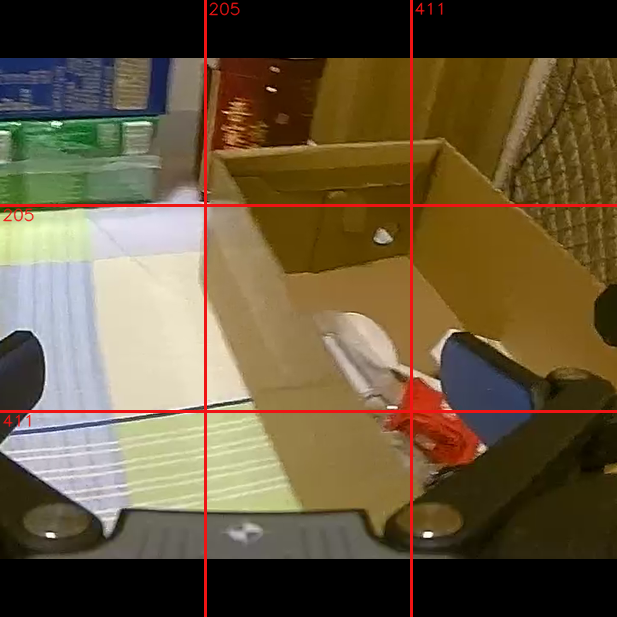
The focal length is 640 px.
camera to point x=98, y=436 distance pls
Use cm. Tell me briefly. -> Around 40.7 cm.
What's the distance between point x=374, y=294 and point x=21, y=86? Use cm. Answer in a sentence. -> That's roughly 36.0 cm.
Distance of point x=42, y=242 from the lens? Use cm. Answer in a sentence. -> It's about 53.3 cm away.
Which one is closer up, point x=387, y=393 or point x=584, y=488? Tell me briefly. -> Looks like point x=584, y=488.
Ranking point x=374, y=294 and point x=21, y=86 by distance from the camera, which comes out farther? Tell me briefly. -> Point x=374, y=294.
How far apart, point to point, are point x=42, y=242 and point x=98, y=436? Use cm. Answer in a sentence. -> My estimate is 21.5 cm.
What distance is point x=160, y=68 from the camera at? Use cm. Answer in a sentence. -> I'd estimate 51.8 cm.
